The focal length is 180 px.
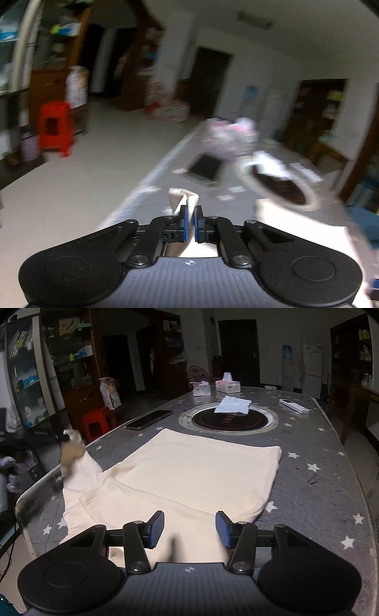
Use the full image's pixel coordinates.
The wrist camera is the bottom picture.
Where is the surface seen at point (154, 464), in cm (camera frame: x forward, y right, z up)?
(32.1, -6.5, 1.5)

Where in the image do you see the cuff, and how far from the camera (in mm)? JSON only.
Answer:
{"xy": [71, 450], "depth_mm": 289}

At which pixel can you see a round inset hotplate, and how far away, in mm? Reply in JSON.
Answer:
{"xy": [228, 419], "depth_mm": 501}

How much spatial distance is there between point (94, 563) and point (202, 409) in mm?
610

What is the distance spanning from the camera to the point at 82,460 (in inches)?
11.92

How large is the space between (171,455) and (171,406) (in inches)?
16.31

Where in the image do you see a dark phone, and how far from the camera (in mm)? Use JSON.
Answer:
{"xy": [149, 419], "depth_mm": 538}

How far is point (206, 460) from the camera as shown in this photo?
0.311 meters

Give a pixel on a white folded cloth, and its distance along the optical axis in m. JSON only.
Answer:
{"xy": [233, 405], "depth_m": 0.587}

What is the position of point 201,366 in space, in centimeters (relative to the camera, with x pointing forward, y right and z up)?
(361.8, 28.9, 250.9)

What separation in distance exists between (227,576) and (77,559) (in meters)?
0.055

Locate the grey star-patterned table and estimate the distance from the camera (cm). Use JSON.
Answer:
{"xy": [308, 497], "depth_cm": 21.5}

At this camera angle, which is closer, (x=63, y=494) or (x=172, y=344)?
(x=63, y=494)

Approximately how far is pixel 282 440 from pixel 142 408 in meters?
3.432

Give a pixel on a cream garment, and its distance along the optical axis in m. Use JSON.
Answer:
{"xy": [189, 469], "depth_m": 0.296}

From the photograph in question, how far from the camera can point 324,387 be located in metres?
2.928

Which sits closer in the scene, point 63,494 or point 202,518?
point 202,518

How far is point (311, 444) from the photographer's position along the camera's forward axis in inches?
13.12

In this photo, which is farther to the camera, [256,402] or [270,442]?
[256,402]

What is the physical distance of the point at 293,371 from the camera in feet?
10.775

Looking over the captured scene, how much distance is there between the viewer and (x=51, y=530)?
21.1 centimetres

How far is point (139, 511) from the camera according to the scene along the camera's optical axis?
22.5 cm

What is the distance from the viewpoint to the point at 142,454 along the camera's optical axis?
1.154 feet
